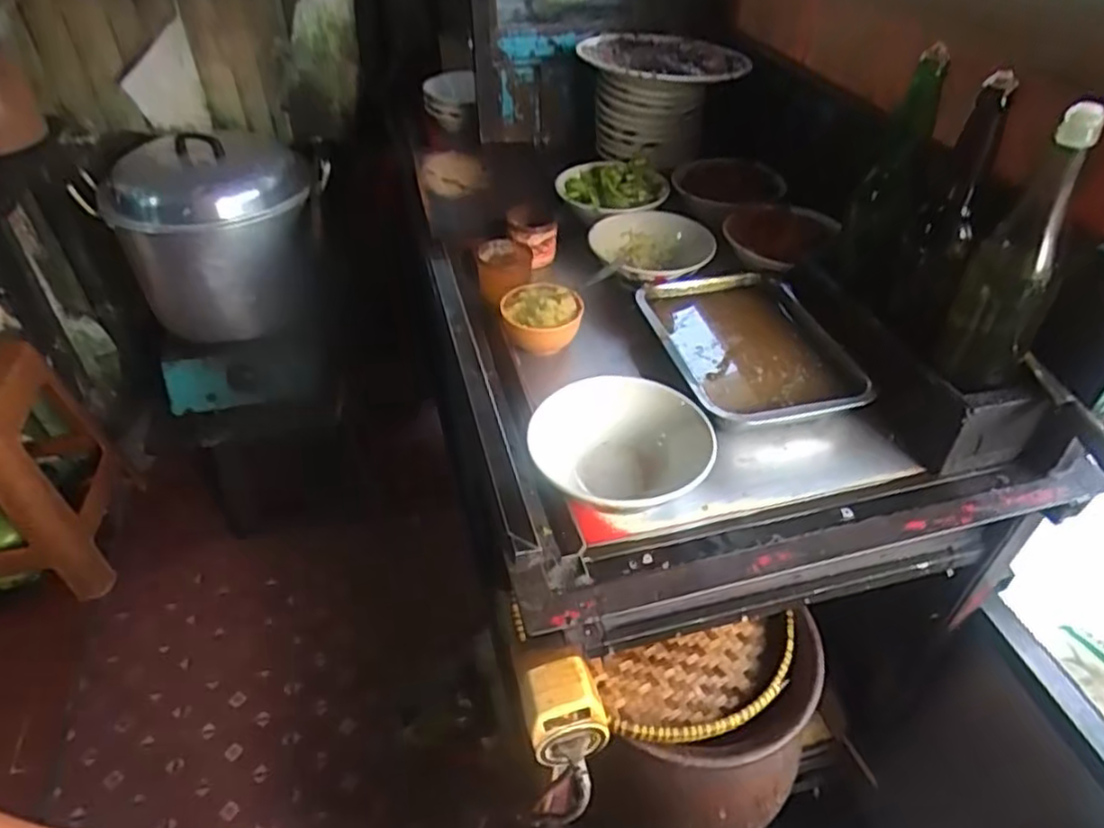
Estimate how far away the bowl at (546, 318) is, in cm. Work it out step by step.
Opposite edges: (499, 312), (583, 312)
Real span: about 9.2 cm
Apparent span = 583 - 499 = 84 px
Focal length: about 710 px
Depth = focal length * real span / apparent span = 710 * 9.2 / 84 = 77.8 cm
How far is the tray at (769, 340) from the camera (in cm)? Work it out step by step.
Opposite edges: (636, 292), (875, 396)
Real span: about 27.7 cm
Apparent span = sqrt((875 - 636)^2 + (396 - 292)^2) = 261 px
Depth = focal length * real span / apparent span = 710 * 27.7 / 261 = 75.4 cm
